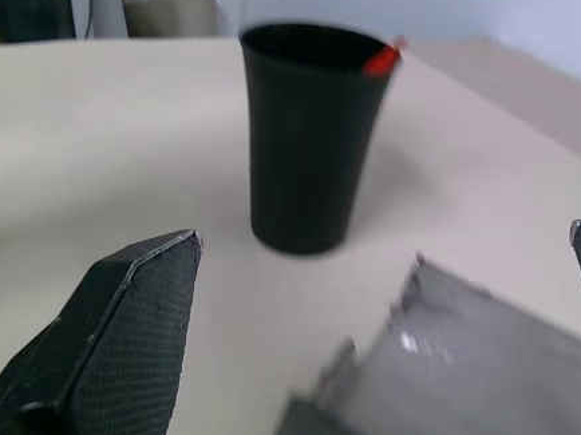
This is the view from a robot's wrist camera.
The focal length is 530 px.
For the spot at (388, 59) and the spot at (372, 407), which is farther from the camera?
the spot at (388, 59)
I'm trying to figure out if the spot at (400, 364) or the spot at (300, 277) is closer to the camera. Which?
the spot at (400, 364)
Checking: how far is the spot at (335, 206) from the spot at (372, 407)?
11.7 cm
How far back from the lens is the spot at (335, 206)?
29.9 cm
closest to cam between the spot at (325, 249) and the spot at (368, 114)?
the spot at (368, 114)
